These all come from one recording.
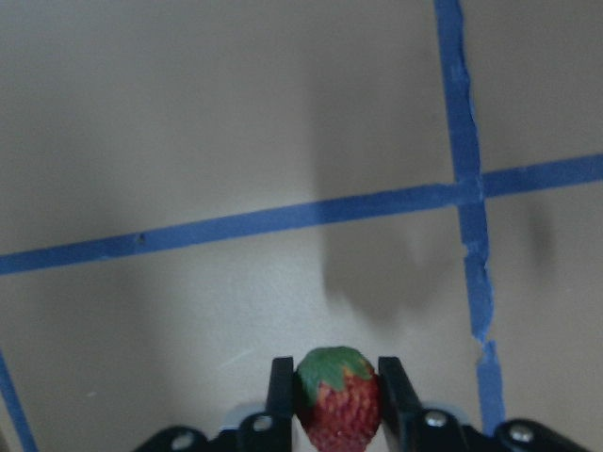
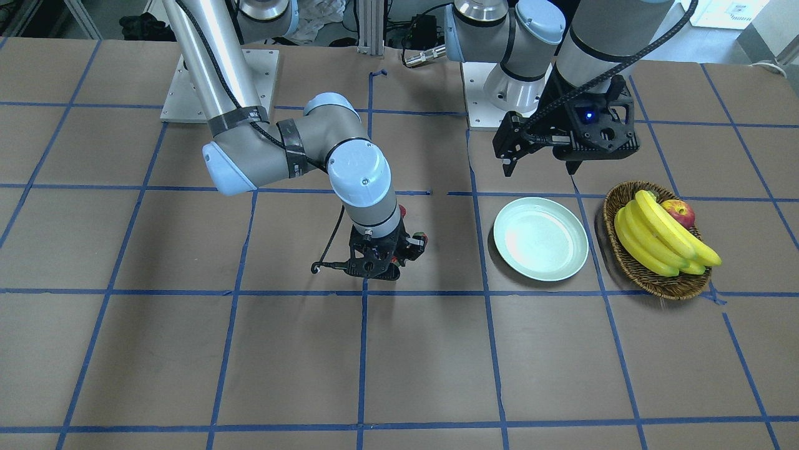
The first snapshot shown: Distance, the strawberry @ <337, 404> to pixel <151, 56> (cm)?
Somewhere around 14.7 cm.

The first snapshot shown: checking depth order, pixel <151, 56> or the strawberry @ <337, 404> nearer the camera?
The strawberry @ <337, 404>.

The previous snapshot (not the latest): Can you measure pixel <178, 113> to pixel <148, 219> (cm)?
They're about 4.8 cm apart.

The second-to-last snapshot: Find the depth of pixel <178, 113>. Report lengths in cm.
17.8 cm from the camera.

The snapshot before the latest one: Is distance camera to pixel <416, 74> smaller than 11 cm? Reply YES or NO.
NO

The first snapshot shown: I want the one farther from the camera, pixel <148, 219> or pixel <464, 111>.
Pixel <148, 219> lies farther out.

